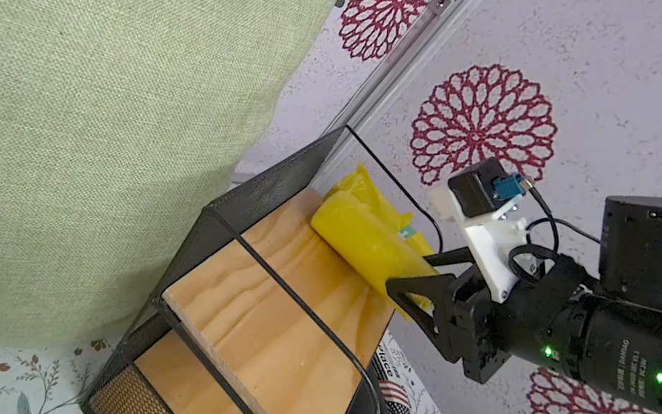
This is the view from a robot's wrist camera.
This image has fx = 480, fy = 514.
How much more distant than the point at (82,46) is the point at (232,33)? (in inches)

Around 3 inches deeper.

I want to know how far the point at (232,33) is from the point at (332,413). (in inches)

Estimated: 10 inches.

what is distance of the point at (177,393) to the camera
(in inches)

Its depth is about 18 inches.

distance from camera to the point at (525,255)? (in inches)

Estimated at 16 inches.

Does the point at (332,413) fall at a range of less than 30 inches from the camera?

yes

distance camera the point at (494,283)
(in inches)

Maybe 15 inches.

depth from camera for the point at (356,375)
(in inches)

Roughly 16 inches.

